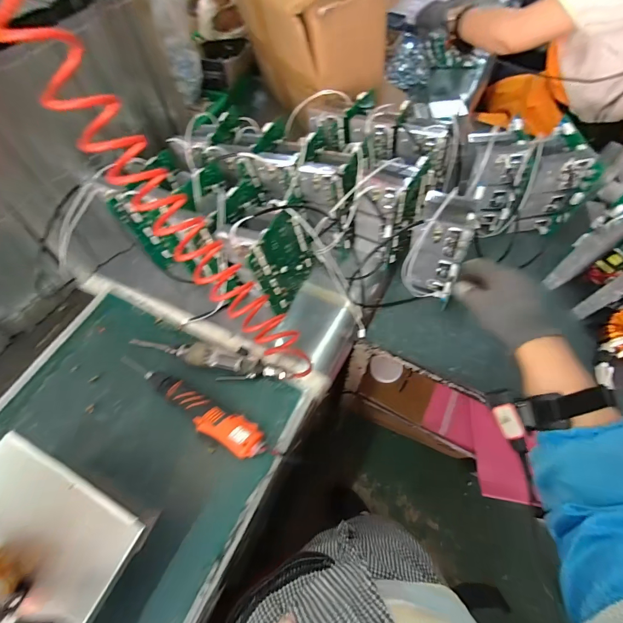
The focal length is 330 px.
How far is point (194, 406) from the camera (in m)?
0.53
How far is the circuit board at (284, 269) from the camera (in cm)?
59.2
